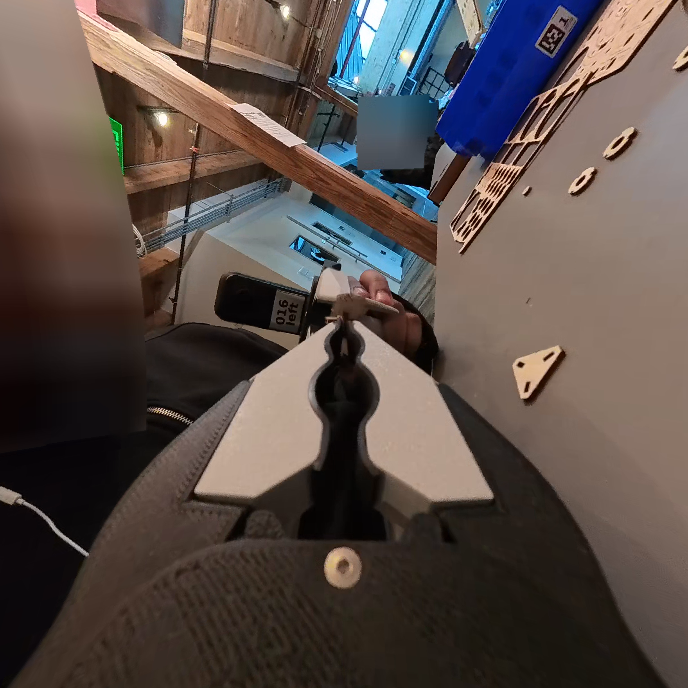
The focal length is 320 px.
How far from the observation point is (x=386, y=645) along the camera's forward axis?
4.1 centimetres

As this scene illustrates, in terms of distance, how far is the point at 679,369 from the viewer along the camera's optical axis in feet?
0.322

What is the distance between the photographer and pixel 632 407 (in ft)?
0.345

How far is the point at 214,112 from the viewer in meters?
1.886

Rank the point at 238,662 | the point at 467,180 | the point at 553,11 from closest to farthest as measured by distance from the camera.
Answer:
the point at 238,662, the point at 553,11, the point at 467,180

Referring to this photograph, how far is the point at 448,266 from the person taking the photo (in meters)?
0.418

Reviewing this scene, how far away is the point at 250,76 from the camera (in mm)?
4462

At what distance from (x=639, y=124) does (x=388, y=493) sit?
259 mm

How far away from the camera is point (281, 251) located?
502.0 centimetres

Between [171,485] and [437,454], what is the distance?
5.8 centimetres

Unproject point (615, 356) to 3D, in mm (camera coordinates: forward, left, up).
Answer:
(121, -105, -5)

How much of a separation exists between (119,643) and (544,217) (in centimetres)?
29.8

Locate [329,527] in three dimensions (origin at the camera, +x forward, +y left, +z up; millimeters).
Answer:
(239, 11, -141)

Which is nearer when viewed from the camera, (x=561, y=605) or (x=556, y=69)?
(x=561, y=605)

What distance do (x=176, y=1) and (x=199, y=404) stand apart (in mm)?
2567

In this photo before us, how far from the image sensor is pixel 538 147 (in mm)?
320

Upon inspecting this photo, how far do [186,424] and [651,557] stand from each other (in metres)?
0.324

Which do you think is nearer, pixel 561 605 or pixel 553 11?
pixel 561 605

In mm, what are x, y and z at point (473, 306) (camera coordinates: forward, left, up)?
(272, -112, 32)

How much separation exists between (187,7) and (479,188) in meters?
4.352

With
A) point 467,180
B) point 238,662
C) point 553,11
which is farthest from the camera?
point 467,180

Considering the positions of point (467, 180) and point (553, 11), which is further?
point (467, 180)

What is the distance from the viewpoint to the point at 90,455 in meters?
0.265
